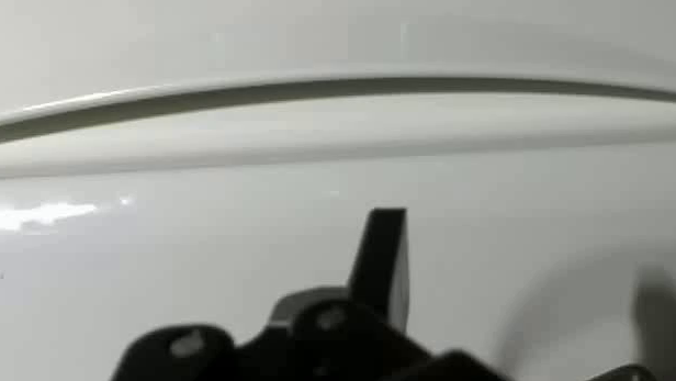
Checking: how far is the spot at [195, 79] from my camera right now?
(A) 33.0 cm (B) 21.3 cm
A
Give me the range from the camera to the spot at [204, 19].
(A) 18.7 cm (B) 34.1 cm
B
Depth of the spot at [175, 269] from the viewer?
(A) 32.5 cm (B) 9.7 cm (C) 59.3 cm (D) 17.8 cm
A
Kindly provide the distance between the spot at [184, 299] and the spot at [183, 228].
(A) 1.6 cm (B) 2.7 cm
B
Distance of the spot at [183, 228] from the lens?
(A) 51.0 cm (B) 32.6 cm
B
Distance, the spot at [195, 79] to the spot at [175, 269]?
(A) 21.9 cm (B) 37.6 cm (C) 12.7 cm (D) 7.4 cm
D
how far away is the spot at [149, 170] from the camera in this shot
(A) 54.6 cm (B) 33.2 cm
B
